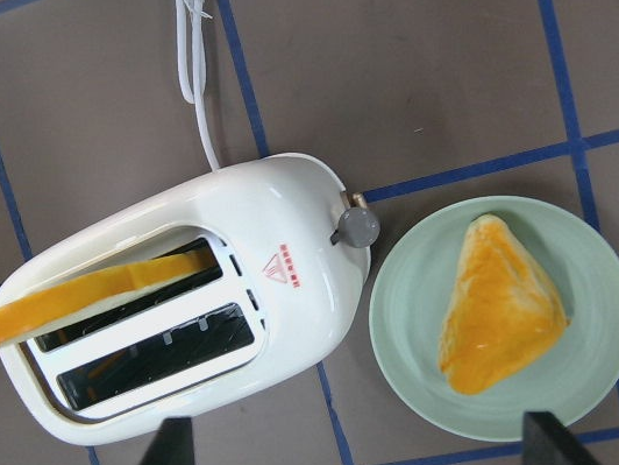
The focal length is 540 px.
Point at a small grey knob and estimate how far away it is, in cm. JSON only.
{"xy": [360, 229], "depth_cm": 31.2}
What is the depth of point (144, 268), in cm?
27.6
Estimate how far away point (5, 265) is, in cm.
50.6
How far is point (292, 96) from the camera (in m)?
0.440
